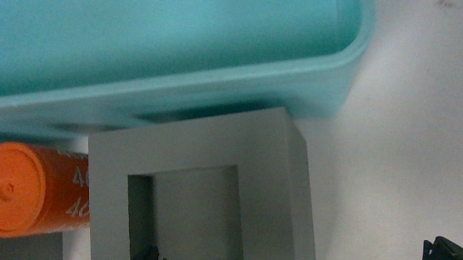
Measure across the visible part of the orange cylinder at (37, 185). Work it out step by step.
Actual size ≈ 4.4 cm
Edges: (37, 146), (37, 233)
Apparent size = 233 − 146 = 87 px
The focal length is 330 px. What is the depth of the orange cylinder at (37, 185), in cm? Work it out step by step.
Depth = focal length × actual size ÷ apparent size = 330 × 4.4 ÷ 87 = 16.7 cm
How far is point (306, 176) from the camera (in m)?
0.191
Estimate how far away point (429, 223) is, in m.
0.189
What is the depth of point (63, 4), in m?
0.264
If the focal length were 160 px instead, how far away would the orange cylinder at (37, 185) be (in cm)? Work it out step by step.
Depth = focal length × actual size ÷ apparent size = 160 × 4.4 ÷ 87 = 8.1 cm
